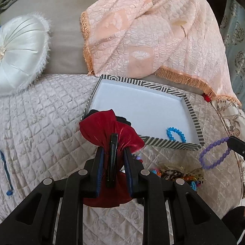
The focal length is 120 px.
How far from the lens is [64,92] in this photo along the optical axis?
345mm

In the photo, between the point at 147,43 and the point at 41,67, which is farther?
the point at 147,43

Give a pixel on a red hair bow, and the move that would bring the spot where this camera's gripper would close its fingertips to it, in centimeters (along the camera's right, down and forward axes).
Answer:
(109, 130), offset (-0.3, -2.7, -0.3)

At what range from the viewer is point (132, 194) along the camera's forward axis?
66 millimetres

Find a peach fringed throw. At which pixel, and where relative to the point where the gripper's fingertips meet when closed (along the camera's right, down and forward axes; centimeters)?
(152,37), offset (13.4, -36.5, 22.6)

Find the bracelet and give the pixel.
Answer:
(214,152)

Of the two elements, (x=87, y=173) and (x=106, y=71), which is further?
(x=106, y=71)

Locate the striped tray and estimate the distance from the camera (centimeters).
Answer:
(193,114), 34.5 centimeters

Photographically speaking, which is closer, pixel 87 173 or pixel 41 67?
pixel 87 173

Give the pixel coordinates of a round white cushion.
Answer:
(14, 54)

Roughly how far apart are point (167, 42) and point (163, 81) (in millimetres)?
182

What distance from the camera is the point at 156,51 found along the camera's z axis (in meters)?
0.37

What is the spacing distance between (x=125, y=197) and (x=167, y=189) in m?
0.05

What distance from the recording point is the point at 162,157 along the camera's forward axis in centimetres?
25.7

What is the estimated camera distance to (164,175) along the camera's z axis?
0.695 ft

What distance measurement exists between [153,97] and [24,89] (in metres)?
0.49

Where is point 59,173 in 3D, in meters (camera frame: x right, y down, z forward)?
(-0.122, 0.101, 0.188)

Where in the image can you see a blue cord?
(4, 162)

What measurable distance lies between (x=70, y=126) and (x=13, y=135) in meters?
0.17

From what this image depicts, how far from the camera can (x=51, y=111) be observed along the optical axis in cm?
28.7

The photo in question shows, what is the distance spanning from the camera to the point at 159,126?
1.031 feet

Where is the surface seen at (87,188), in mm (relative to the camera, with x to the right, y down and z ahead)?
(-22, 44, 66)

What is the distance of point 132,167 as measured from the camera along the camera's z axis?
85mm
